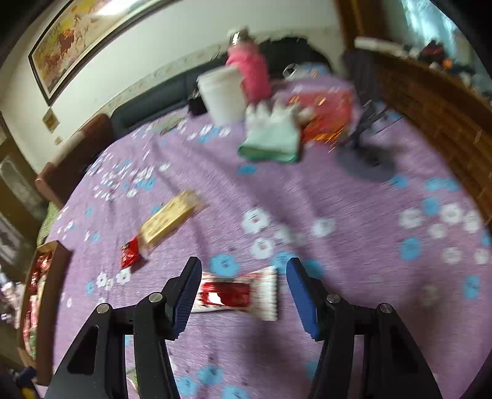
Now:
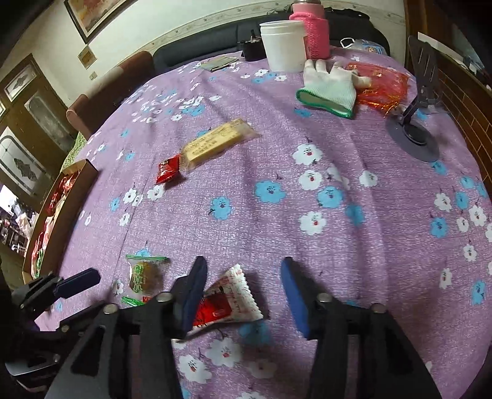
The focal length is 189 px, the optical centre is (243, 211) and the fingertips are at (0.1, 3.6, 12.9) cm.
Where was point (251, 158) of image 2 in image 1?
[202, 232]
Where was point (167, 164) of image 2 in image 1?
[128, 248]
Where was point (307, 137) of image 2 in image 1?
[252, 201]
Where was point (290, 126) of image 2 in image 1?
[234, 192]
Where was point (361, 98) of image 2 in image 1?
[306, 135]
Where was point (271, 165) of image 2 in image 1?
[221, 237]
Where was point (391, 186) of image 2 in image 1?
[348, 226]
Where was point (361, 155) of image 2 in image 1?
[313, 202]
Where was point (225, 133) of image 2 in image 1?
[175, 209]
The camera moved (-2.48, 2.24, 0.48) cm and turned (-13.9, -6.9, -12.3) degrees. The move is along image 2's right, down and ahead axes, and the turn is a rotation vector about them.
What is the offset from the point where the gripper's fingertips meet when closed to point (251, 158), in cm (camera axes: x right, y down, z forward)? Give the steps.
Same point in image 1: (202, 232)
Lens distortion: small
Without the rotation = (202, 232) rotated by (13.9, 6.9, 12.3) degrees = (226, 180)
Disparity in x = 226 - 251 = -25 px
Pixels from centre = 226 - 243 = -17 px
Depth = (focal length * move right - pixels from centre * move ahead) / disparity = (189 * (-2.48) - (-17) * 0.48) / (-25) = (-468.72 - (-8.16)) / (-25) = -460.56 / (-25) = 18.4 cm
Right of the camera: about 0.8 cm
Down from the camera: about -5.4 cm
Offset = (right, down, depth) - fingertips = (0.8, -5.4, 18.4) - (0.1, 3.6, 12.9) = (0.7, -9.0, 5.5) cm
Between the fingers? no
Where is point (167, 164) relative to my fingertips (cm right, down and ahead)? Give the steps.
Same point in image 1: (128, 248)
Lens distortion: too large to triangulate
Depth: about 19.9 cm
Right of the camera: about -8.6 cm
Down from the camera: about -5.4 cm
Offset = (right, down, depth) - fingertips = (-8.6, -5.4, 19.9) - (0.1, 3.6, 12.9) = (-8.7, -9.0, 7.0) cm
Between the fingers? no
